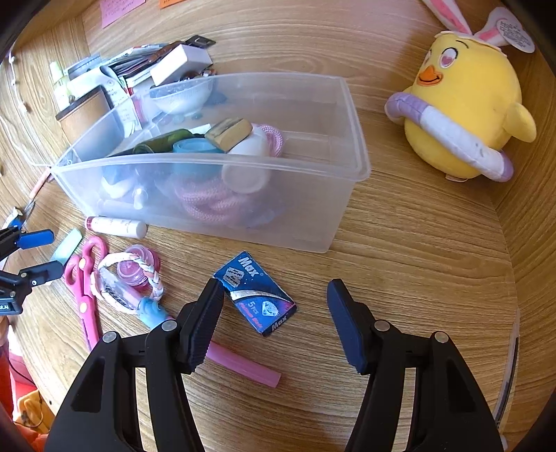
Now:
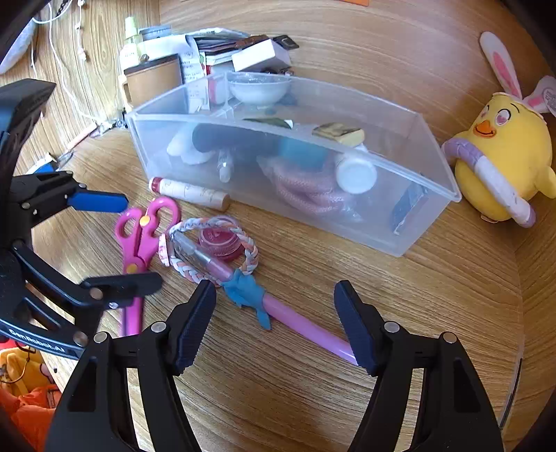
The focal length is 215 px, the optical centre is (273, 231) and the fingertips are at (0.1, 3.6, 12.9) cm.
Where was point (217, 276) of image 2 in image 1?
[132, 304]
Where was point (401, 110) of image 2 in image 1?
[323, 78]
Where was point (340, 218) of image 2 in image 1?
[245, 223]
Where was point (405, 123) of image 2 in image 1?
[329, 90]
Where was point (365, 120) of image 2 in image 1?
[288, 98]
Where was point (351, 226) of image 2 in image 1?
[260, 229]
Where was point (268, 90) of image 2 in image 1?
[188, 96]
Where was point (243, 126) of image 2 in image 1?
[132, 161]
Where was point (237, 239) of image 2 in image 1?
[141, 268]
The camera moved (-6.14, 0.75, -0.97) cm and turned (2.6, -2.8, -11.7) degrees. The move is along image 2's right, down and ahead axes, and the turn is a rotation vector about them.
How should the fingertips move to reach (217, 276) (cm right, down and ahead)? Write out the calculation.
In image 1: (132, 304)
Lens distortion: too large to triangulate
Estimated depth ~ 12.5 cm
Right of the camera ~ -3.4 cm
Down from the camera ~ 2.8 cm
Offset = (right, down, depth) - fingertips = (-3.4, 2.8, 12.5) - (0.1, 3.6, 12.9) = (-3.5, -0.8, -0.4) cm
Between the fingers? maybe
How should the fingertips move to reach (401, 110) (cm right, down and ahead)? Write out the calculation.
In image 1: (323, 78)
Lens distortion: too large to triangulate
Estimated depth ~ 18.1 cm
Right of the camera ~ 14.2 cm
Down from the camera ~ -13.5 cm
Offset = (right, down, depth) - fingertips = (14.2, -13.5, 18.1) - (0.1, 3.6, 12.9) = (14.1, -17.1, 5.2) cm
Between the fingers? no
